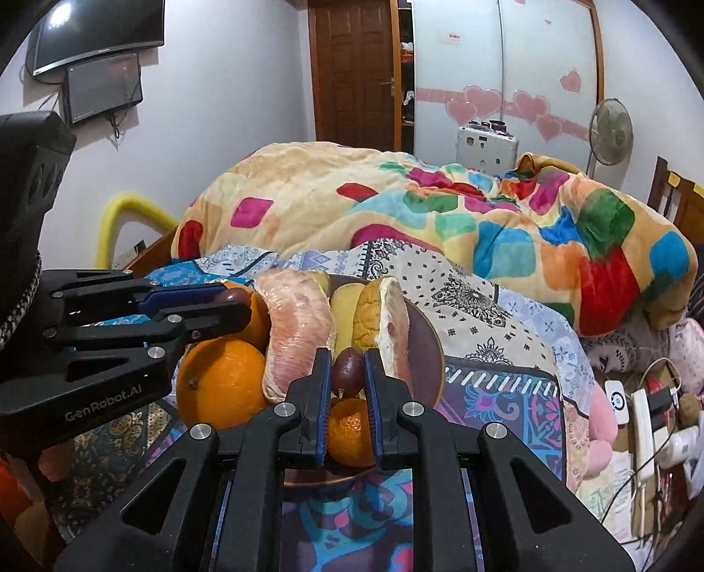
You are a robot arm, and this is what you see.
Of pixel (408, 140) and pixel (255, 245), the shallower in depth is pixel (255, 245).
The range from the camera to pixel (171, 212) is 1.21 m.
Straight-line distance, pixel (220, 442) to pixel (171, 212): 1.52 m.
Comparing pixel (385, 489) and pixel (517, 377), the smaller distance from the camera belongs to pixel (385, 489).
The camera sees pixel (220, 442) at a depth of 0.06 m.
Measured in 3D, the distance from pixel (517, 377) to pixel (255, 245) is 0.46 m.
